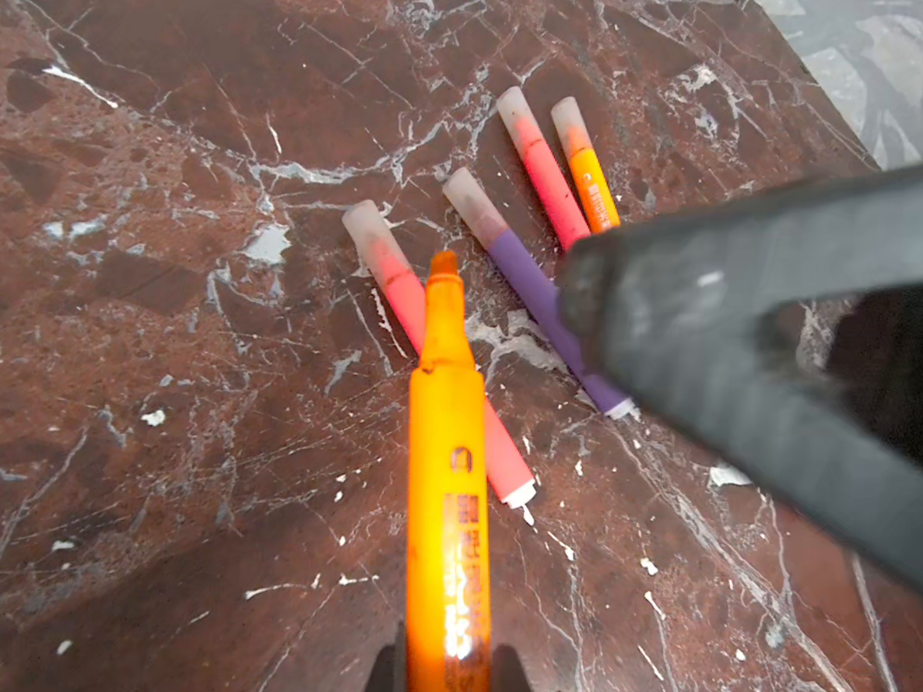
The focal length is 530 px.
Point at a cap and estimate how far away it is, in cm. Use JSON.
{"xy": [467, 197], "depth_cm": 25.1}
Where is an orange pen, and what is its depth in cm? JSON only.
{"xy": [447, 388], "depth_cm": 9.9}
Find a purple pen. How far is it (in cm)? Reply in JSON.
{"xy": [529, 281], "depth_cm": 24.6}
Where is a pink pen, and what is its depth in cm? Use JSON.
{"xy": [509, 472], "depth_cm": 20.3}
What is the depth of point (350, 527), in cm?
18.5
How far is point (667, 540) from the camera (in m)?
0.238
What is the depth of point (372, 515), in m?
0.190
